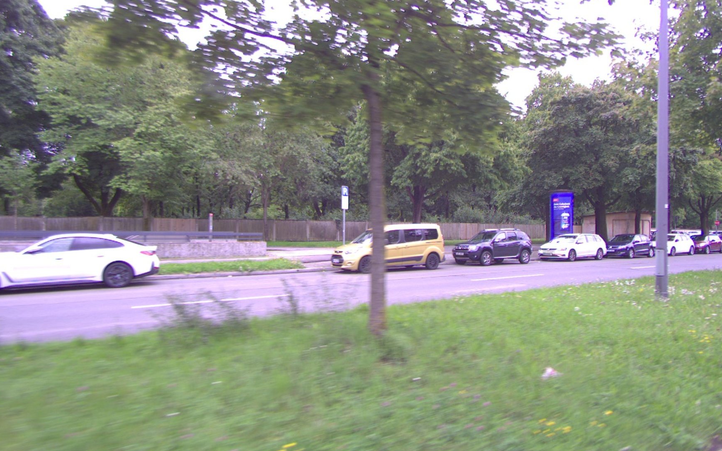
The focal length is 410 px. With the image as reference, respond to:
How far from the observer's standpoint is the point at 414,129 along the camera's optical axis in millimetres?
4972

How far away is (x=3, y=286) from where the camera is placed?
10.7 m

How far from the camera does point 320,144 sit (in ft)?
97.8

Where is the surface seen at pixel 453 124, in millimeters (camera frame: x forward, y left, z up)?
(4558, -1030, 1089)

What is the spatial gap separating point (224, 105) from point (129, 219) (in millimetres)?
29338

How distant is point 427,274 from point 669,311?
7437 mm

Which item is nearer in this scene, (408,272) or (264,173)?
(408,272)

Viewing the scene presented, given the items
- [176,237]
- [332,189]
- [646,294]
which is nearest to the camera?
[646,294]

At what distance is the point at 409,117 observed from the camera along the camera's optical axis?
492cm

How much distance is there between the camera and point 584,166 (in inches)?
1108

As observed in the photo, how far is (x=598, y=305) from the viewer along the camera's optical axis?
237 inches

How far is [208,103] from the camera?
4408mm

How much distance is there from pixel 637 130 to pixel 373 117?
30503 millimetres

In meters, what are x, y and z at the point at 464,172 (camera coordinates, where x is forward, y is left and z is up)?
(23.22, -5.90, 2.89)

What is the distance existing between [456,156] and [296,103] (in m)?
20.0

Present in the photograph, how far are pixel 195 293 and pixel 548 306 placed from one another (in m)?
6.98

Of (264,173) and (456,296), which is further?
(264,173)

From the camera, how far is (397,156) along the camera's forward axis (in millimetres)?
29495

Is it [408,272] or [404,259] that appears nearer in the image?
[408,272]

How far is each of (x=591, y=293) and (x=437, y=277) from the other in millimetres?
5022

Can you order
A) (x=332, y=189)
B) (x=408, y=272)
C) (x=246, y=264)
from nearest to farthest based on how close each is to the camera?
(x=408, y=272) → (x=246, y=264) → (x=332, y=189)

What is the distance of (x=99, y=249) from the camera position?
1113cm

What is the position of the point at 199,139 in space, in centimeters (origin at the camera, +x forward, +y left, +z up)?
(2405, 948, 487)
